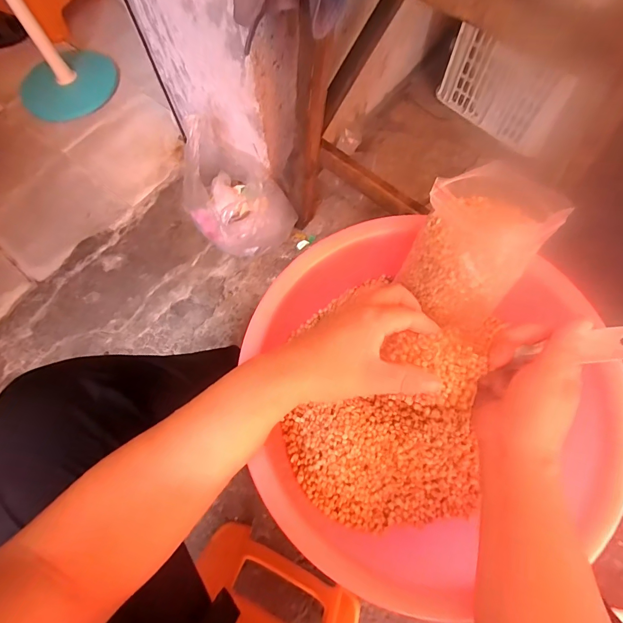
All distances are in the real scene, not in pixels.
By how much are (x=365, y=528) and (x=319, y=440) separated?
0.287ft

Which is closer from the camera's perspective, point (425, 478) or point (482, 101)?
point (425, 478)

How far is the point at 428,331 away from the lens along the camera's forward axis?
0.32 m

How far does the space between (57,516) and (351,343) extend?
0.755 ft

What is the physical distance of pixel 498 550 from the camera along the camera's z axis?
9.87 inches

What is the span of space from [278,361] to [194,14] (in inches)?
24.91

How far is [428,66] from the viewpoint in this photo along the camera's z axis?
113.5 centimetres

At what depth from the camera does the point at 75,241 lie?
0.91m

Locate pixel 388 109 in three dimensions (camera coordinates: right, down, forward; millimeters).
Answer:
(228, -599, 1113)

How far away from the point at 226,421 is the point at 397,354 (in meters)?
0.15

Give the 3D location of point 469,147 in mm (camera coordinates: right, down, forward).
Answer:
(454, -472, 1076)

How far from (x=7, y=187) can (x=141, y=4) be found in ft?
1.98

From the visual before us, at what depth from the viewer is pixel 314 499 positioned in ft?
1.09

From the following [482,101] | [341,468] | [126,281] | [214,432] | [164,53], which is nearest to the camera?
[214,432]

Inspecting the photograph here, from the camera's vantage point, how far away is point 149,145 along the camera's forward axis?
3.323 feet

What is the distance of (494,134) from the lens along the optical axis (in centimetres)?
108.0

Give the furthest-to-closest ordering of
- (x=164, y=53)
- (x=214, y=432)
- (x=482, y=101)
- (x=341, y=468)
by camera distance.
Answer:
(x=482, y=101) → (x=164, y=53) → (x=341, y=468) → (x=214, y=432)

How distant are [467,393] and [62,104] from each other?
1.28m

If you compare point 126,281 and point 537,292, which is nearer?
point 537,292

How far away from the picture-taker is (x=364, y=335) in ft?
0.92

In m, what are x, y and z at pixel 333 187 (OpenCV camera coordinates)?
(0.059, -0.326, 0.987)

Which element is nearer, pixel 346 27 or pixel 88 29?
pixel 346 27

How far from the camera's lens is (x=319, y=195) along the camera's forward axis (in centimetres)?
99.5
